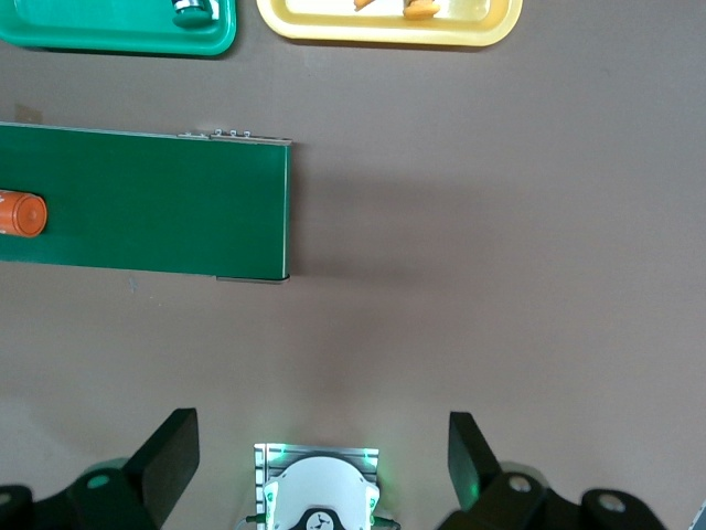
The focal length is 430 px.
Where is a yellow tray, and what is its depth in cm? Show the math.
Pixel: (464, 22)
Opposite edges: (267, 23), (515, 23)
Size in pixels = 515 - 267 = 248 px
Real size ≈ 25.0 cm
Distance from the camera = focal length * real size / size in pixels = 430 * 25.0 / 248 = 43.3 cm
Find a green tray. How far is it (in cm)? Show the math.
Pixel: (192, 204)
Opposite edges: (42, 197), (288, 210)
Size in pixels = sqrt((288 - 42)^2 + (210 - 197)^2) = 246 px
Real size ≈ 26.0 cm
Distance from the camera = focal length * real size / size in pixels = 430 * 26.0 / 246 = 45.4 cm
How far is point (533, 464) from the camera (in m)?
0.681
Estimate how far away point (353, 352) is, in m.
0.602
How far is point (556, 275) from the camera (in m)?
0.558
